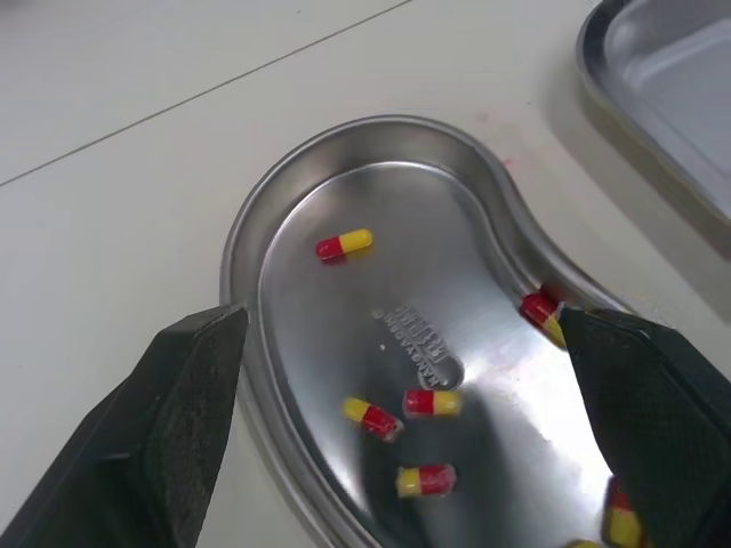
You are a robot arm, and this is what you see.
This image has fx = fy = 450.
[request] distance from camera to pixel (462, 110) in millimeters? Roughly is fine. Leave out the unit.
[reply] 205
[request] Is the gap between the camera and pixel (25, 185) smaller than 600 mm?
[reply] Yes
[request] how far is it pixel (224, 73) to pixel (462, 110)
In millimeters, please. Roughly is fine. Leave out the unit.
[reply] 138
